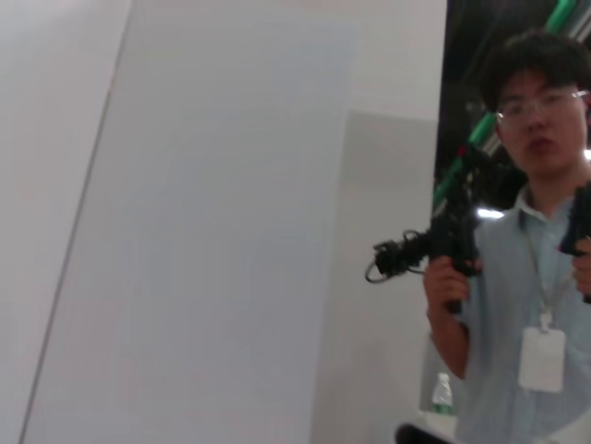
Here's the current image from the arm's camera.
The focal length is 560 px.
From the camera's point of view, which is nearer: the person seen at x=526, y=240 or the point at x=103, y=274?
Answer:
point at x=103, y=274
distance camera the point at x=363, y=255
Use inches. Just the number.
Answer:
66.2
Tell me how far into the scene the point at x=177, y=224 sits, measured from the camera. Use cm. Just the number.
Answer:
81.6
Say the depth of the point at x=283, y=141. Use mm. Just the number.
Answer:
860
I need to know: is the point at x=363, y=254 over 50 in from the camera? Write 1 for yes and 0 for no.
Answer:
1
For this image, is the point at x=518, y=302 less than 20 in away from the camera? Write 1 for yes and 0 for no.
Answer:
0
